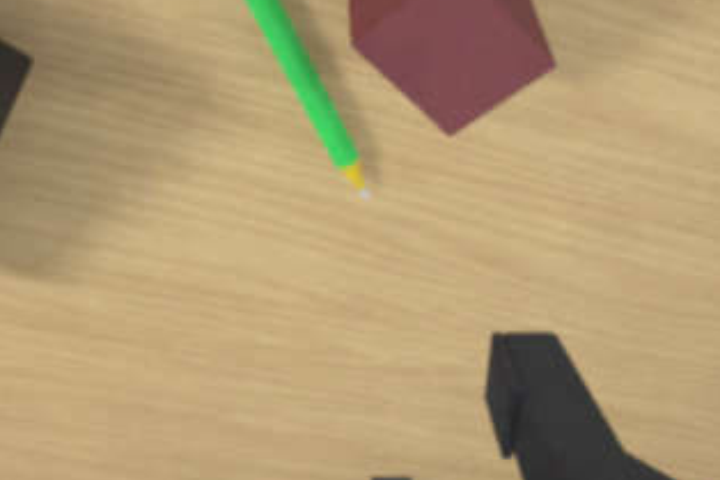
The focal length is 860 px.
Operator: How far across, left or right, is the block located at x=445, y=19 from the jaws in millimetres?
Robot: Right 44 mm.
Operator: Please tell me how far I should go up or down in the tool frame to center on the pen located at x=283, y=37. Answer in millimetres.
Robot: Up 18 mm.
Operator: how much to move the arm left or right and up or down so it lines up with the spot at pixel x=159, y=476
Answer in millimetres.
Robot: Left 65 mm / down 226 mm.
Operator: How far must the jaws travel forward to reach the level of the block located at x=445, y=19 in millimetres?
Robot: Around 99 mm.
